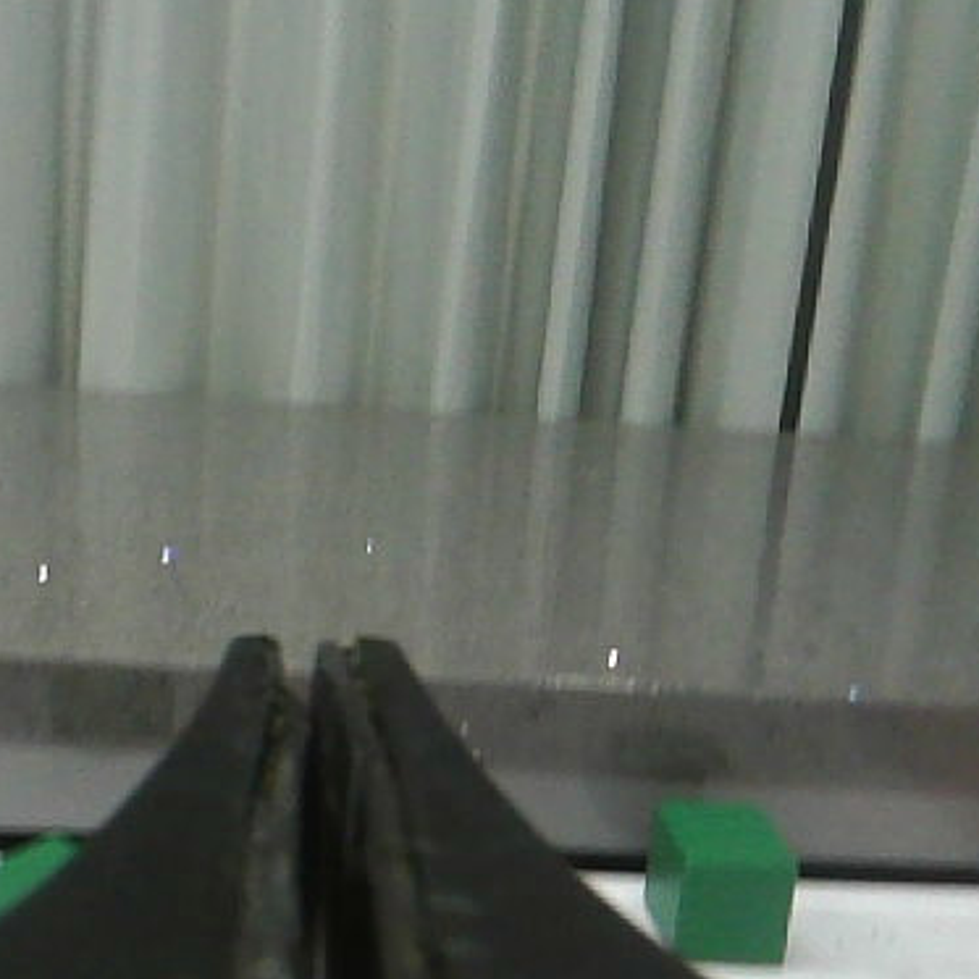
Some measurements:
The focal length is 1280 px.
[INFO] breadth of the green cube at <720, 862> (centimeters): 6.4
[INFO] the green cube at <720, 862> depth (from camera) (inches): 21.4
